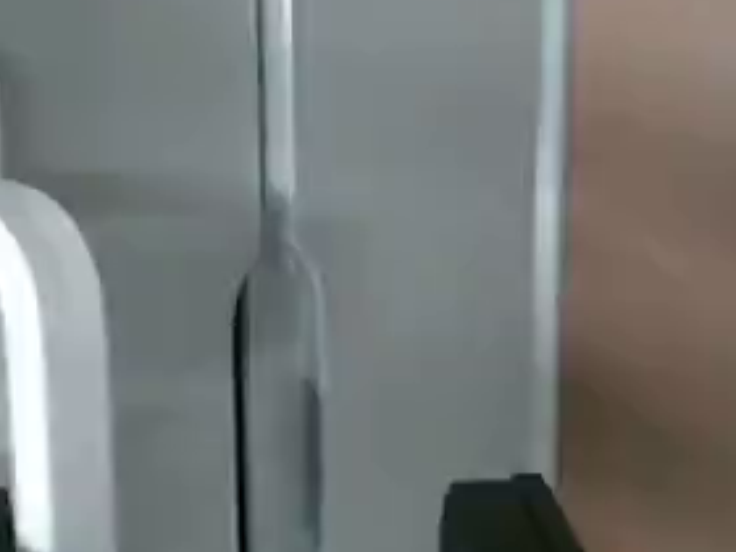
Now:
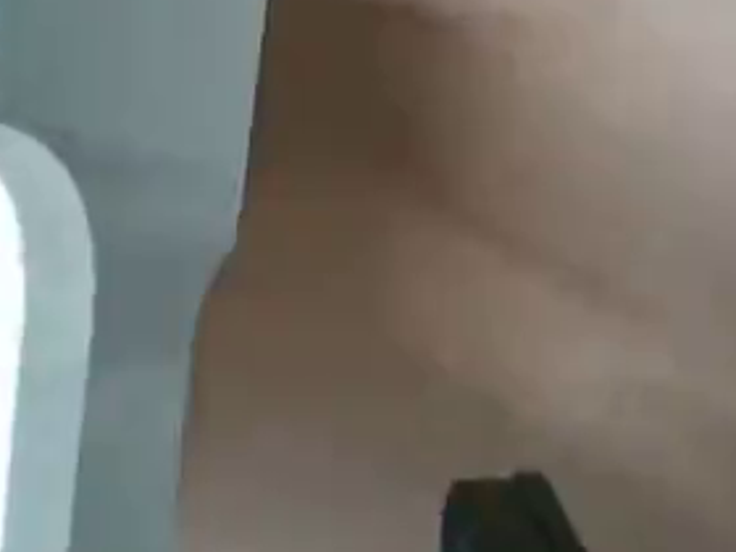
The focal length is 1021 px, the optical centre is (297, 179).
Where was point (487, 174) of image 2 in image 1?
out of view
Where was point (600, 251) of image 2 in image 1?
out of view
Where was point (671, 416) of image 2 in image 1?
out of view
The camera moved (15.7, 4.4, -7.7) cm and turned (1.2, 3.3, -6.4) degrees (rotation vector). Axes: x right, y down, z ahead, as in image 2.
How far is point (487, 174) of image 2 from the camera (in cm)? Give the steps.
Match in image 1: out of view, so can't triangulate
Depth by eye ≈ 34.7 cm
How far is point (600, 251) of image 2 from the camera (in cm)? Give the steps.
Match in image 1: out of view, so can't triangulate
Depth by eye ≈ 32.8 cm
